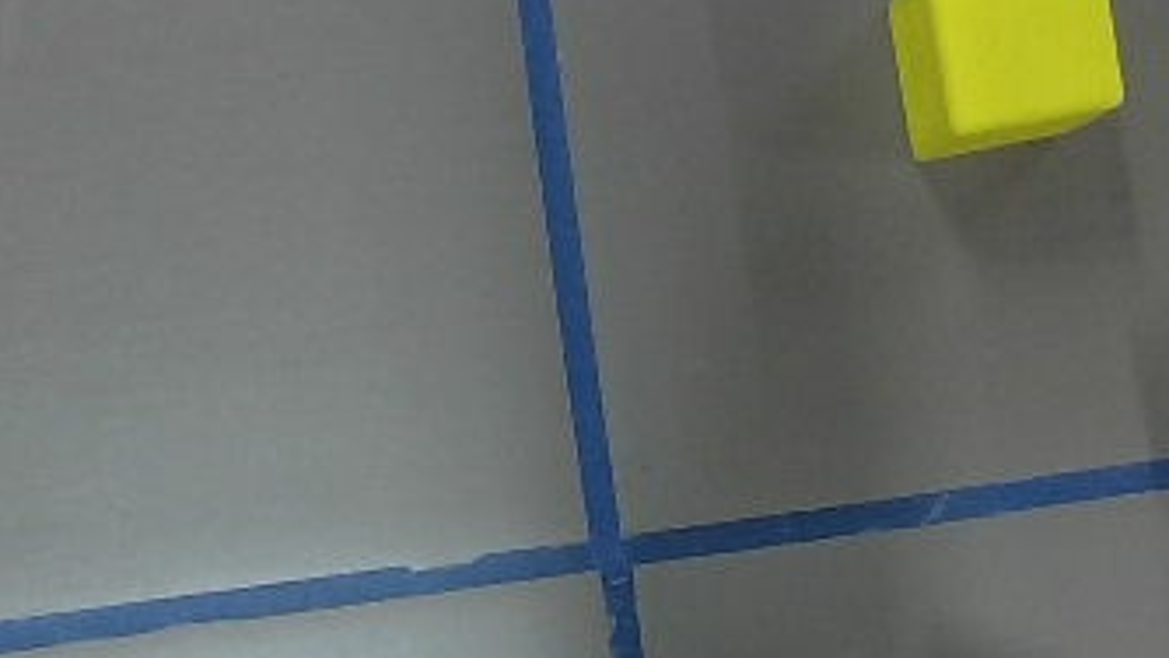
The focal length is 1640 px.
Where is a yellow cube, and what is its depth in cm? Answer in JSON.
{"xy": [1002, 33], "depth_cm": 44.4}
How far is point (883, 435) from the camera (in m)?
0.501
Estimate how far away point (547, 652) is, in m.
0.506
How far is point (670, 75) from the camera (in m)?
0.481
